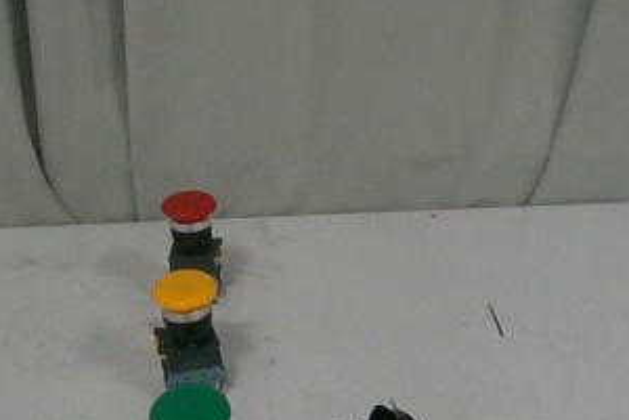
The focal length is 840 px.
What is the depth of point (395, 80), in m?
0.642
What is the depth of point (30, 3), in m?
0.588
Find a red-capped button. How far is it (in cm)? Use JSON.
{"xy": [191, 204], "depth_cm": 58.1}
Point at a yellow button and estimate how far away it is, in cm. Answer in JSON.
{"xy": [187, 288], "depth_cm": 48.5}
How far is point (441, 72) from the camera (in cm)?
63.9
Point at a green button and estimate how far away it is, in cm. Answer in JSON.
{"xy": [187, 414], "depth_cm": 39.3}
